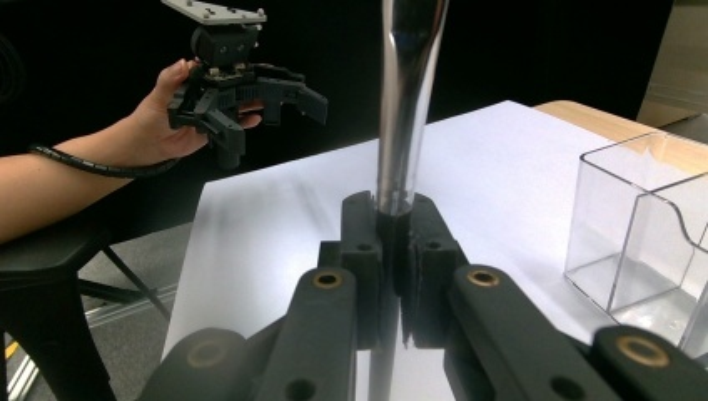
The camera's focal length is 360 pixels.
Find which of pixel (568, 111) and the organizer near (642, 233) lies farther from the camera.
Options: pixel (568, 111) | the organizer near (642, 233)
pixel (568, 111)
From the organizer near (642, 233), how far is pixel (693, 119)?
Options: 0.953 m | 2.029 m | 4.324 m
2.029 m
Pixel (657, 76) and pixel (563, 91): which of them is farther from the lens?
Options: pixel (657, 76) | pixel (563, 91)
pixel (657, 76)
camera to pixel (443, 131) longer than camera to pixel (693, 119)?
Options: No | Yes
No
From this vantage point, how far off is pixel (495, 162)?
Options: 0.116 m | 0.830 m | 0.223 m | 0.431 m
0.431 m
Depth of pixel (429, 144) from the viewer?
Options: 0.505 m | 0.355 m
0.505 m
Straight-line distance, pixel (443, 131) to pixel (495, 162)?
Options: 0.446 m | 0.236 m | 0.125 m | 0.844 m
0.125 m
